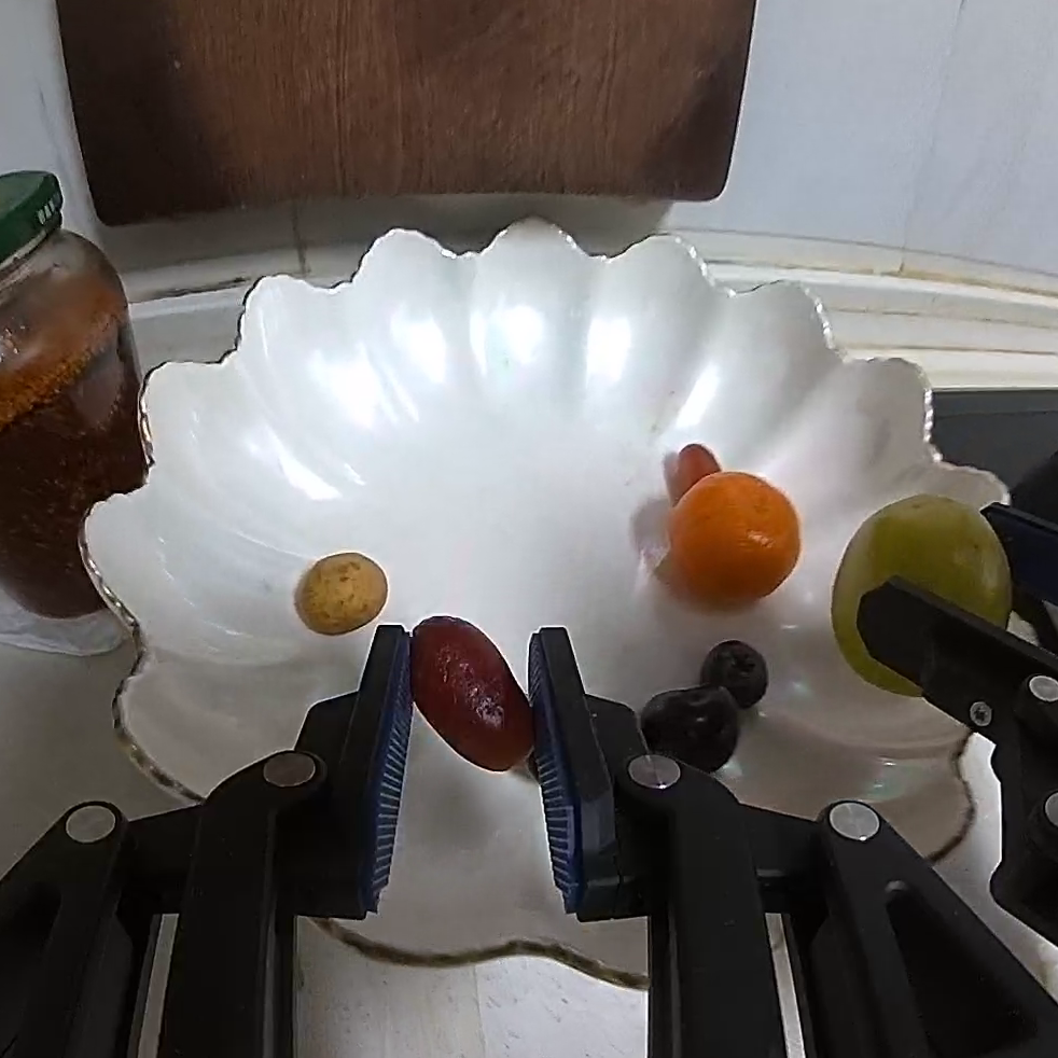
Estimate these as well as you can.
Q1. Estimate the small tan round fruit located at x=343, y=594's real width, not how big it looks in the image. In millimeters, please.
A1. 30 mm

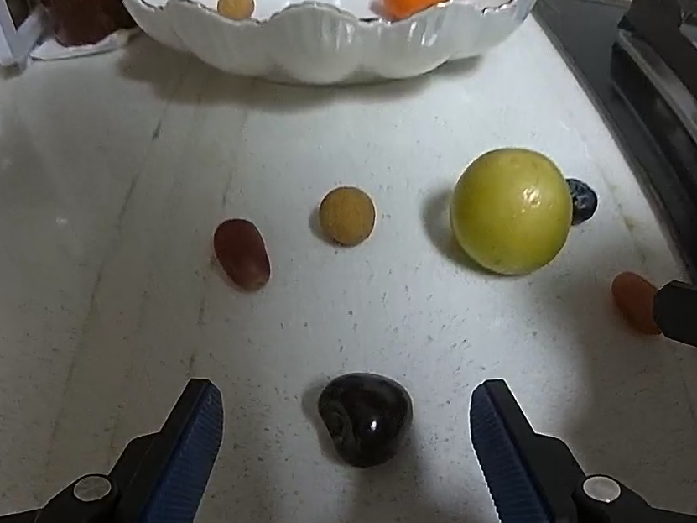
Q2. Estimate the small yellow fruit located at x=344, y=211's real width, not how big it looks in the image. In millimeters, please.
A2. 22 mm

